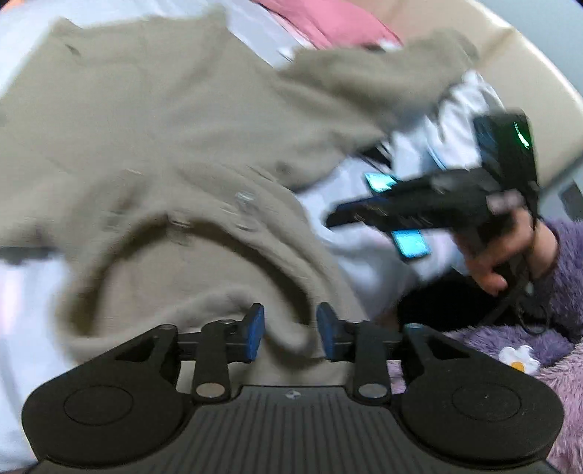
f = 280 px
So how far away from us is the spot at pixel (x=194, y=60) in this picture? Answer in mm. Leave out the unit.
403
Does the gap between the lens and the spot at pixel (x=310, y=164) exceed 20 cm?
yes
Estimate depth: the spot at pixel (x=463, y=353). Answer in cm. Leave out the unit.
7.1
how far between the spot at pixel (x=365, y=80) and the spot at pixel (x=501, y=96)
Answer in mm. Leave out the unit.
670
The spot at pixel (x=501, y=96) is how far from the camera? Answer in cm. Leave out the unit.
64.1
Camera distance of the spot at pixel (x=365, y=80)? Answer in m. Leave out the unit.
0.389
